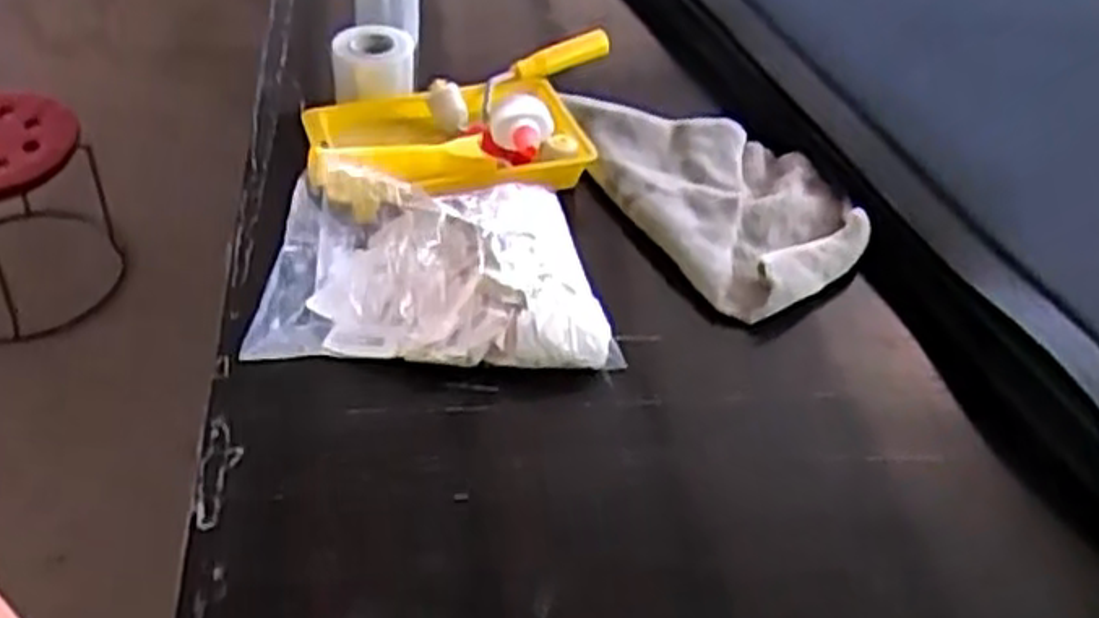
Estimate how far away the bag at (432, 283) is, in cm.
68.9
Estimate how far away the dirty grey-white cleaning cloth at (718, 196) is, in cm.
78.1
